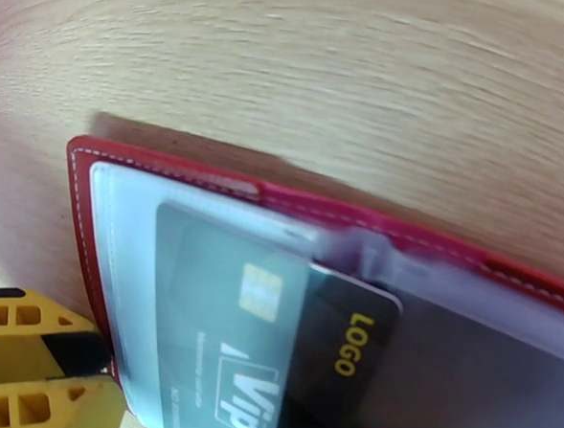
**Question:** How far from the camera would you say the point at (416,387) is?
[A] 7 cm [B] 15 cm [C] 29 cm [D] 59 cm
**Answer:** [A]

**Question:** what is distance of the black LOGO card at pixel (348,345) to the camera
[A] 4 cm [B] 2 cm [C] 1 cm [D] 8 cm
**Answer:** [D]

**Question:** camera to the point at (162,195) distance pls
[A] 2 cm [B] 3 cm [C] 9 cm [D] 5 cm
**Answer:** [C]

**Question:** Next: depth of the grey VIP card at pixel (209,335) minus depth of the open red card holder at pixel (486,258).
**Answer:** 3 cm

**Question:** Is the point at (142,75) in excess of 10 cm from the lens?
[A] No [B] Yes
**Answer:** [A]

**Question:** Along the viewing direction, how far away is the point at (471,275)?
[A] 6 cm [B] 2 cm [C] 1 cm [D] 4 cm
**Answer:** [A]

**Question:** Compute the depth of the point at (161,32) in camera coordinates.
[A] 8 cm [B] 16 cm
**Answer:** [A]

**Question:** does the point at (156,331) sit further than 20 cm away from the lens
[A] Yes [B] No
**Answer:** [B]

